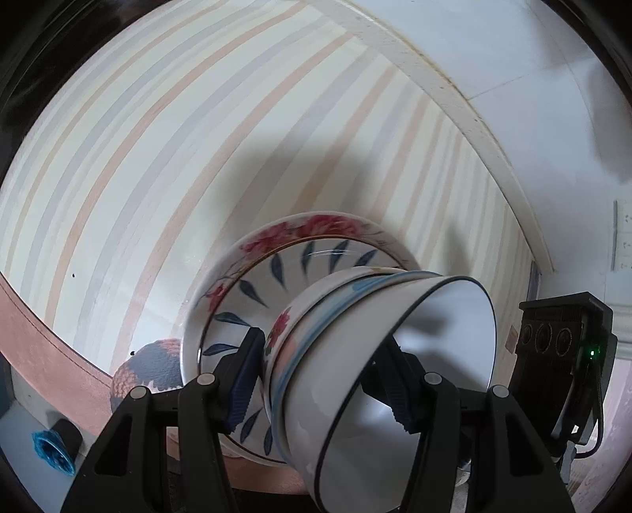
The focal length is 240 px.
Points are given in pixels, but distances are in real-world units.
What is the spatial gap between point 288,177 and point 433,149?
213 millimetres

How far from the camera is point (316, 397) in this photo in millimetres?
69

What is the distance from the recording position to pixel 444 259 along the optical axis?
0.27 m

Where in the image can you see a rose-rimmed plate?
(316, 227)

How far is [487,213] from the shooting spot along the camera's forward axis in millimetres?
333

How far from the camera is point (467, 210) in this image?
0.30 meters

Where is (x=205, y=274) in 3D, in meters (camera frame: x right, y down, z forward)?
(-0.080, 0.005, 0.162)

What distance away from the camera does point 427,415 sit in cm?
6.3

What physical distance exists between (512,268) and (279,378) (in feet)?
1.74

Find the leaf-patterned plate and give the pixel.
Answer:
(245,299)

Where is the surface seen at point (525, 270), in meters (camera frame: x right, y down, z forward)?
(0.527, 0.008, 0.442)

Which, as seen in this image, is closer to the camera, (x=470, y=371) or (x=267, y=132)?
(x=470, y=371)

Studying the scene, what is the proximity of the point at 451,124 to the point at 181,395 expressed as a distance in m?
0.44

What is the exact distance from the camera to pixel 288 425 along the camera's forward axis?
0.07m

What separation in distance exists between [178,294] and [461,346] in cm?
19.4

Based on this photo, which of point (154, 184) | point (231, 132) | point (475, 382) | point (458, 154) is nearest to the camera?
point (475, 382)

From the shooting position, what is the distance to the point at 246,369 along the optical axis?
0.291 feet

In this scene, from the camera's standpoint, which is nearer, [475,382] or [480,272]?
[475,382]

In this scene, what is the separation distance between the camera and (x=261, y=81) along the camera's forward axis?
0.17 metres
